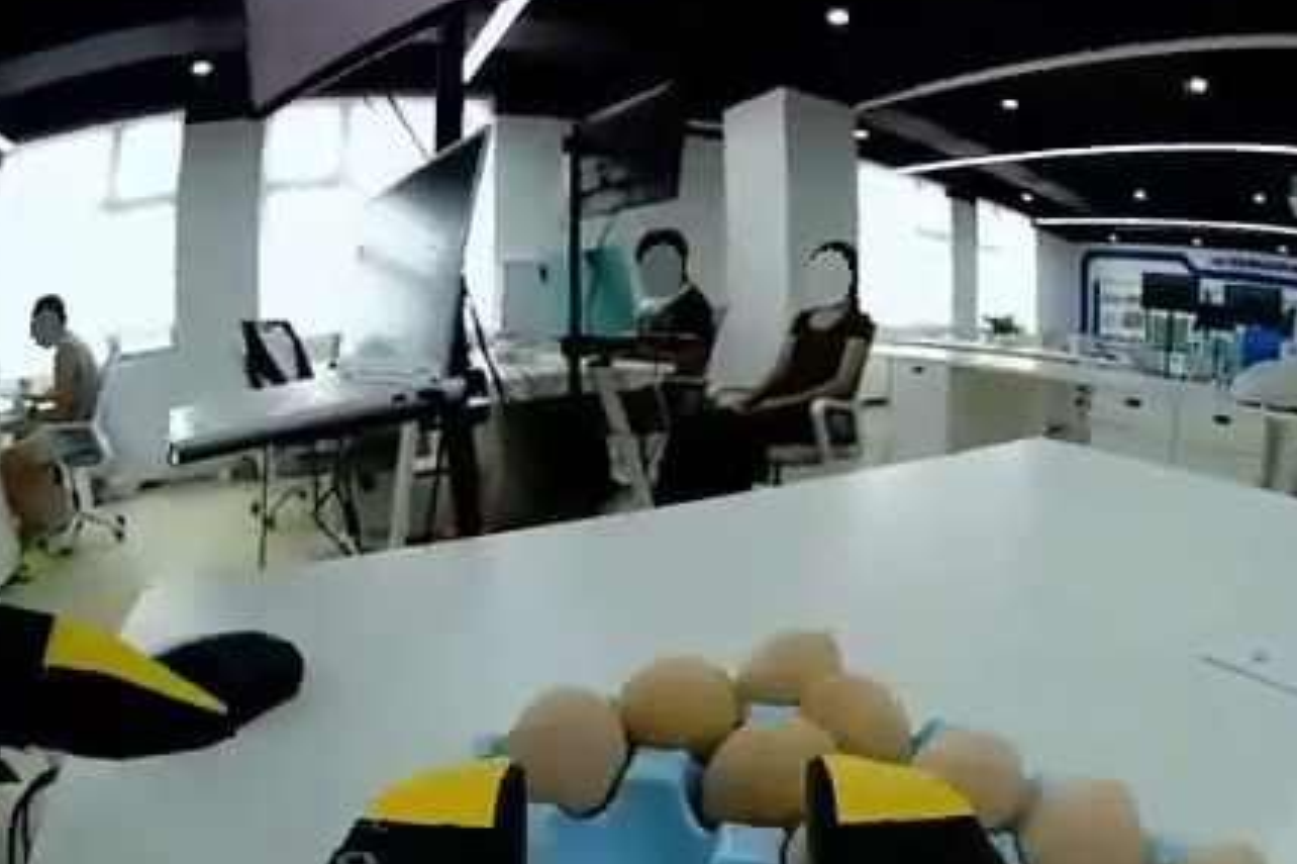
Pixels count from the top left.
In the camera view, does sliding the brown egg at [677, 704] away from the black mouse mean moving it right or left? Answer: right
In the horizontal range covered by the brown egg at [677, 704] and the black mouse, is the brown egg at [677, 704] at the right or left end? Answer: right
